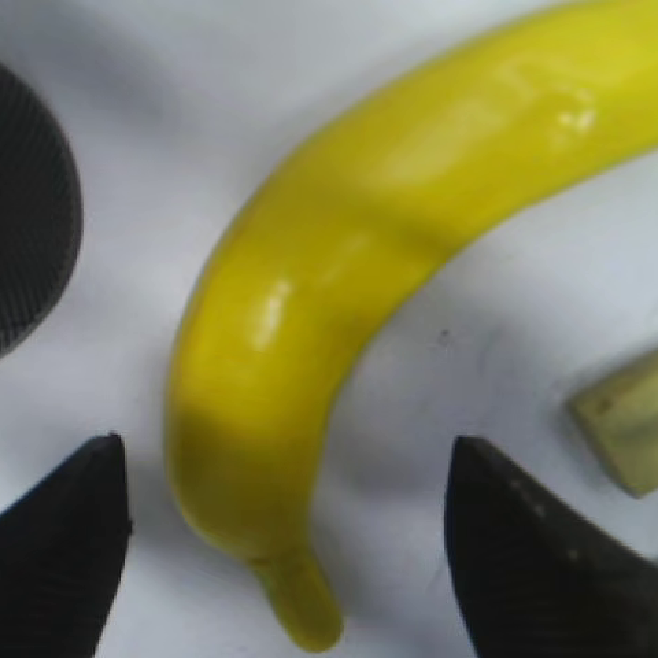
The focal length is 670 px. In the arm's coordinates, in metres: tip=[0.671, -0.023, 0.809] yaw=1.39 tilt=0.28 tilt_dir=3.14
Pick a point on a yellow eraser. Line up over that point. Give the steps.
Yellow eraser: at (643, 417)
Spot straight below the gripper: (287, 442)
Error right in the image ≈ 0.079 m
Error up in the image ≈ 0.004 m
Image right, in the arm's axes = (cos(yaw), sin(yaw)) = (cos(1.39), sin(1.39)) = (0.180, 0.984)
Image up, in the arm's axes = (-sin(yaw), cos(yaw)) = (-0.984, 0.180)
Move = error right × image right + error up × image up = 0.079 × (0.180, 0.984) + 0.004 × (-0.984, 0.180) = (0.010, 0.078) m
New position = tip + move = (0.671, -0.023) + (0.010, 0.078) = (0.681, 0.055) m
Distance to move = √(0.010² + 0.078²) = 0.079 m
Lined up already (within 0.02 m)? 0.079 ≥ 0.02, so no
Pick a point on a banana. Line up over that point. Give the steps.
Banana: at (586, 85)
Spot straight below the gripper: (287, 442)
Error right in the image ≈ 0.058 m
Error up in the image ≈ 0.073 m
Image right, in the arm's axes = (cos(yaw), sin(yaw)) = (cos(1.39), sin(1.39)) = (0.180, 0.984)
Image up, in the arm's axes = (-sin(yaw), cos(yaw)) = (-0.984, 0.180)
Move = error right × image right + error up × image up = 0.058 × (0.180, 0.984) + 0.073 × (-0.984, 0.180) = (-0.061, 0.070) m
New position = tip + move = (0.671, -0.023) + (-0.061, 0.070) = (0.610, 0.047) m
Distance to move = √((-0.061)² + 0.070²) = 0.093 m
Lined up already (within 0.02 m)? 0.093 ≥ 0.02, so no
